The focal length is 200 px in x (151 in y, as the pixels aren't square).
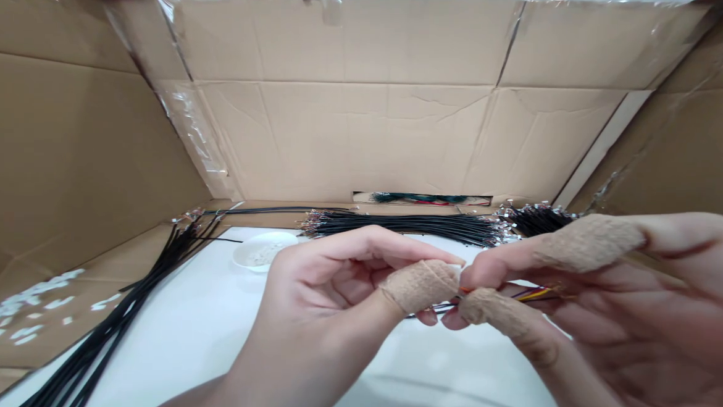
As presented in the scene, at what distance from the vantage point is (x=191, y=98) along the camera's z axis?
0.500 meters

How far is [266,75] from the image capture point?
45.5 cm

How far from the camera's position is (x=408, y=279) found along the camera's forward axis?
8.2cm

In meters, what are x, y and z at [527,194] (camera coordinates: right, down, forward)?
(0.547, -0.037, 0.613)

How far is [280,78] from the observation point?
45.7 centimetres

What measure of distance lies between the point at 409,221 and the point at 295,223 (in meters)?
0.303

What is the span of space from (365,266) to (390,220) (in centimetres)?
40.3

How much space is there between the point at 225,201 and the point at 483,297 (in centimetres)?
82.2

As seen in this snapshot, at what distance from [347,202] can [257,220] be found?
10.78 inches

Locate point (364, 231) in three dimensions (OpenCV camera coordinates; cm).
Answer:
(0.1, 1.8, 9.5)

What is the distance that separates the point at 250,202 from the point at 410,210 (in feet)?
1.804

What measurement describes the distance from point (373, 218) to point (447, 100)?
0.431 metres

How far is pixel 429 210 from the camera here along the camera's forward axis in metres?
0.635

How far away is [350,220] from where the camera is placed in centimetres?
51.7

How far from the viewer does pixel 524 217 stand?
542 mm

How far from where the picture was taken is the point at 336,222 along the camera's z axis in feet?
1.674

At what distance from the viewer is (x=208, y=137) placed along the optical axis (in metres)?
0.570

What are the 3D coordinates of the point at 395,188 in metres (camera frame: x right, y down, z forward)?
(0.116, -0.066, 0.659)
